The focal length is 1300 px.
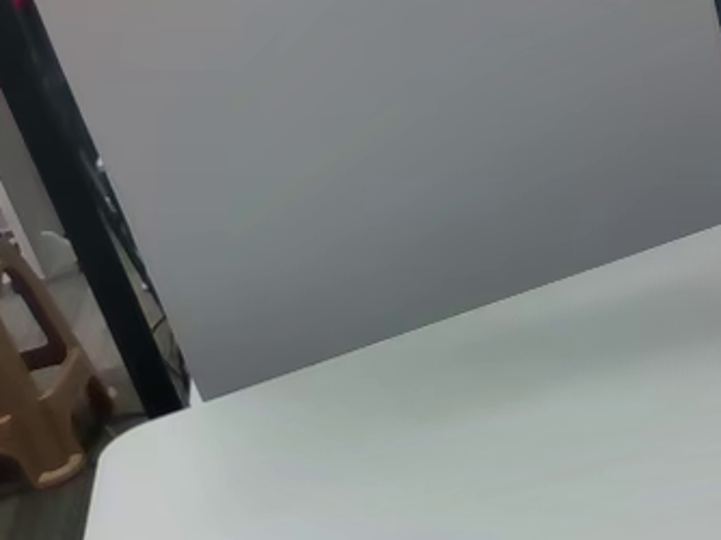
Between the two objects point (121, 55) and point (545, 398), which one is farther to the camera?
point (121, 55)

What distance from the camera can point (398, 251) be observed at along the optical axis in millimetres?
825

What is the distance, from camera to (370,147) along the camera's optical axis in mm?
801

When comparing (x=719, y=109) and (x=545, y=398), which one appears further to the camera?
(x=719, y=109)

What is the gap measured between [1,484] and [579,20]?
2.02 m

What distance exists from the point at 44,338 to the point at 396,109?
2.11 meters

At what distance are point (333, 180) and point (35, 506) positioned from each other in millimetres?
1754

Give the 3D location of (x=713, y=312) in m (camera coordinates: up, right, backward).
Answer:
(-0.021, 0.172, -0.639)

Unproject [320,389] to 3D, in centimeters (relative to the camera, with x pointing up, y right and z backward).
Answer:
(-6.5, -2.2, -70.5)

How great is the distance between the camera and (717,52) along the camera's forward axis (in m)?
0.79

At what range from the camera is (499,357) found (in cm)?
67.0

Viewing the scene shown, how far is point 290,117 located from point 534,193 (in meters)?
0.16

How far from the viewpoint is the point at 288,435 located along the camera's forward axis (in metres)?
0.67

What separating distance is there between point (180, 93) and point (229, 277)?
118mm

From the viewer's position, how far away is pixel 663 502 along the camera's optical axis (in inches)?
19.90

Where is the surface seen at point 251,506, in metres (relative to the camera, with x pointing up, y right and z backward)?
(-0.111, -0.052, -0.610)

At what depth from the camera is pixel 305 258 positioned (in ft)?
2.70

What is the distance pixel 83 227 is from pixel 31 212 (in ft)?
8.05

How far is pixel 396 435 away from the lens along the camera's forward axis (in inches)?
24.71

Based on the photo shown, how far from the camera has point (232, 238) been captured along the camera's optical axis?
81.9 cm

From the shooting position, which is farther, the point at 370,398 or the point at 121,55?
the point at 121,55
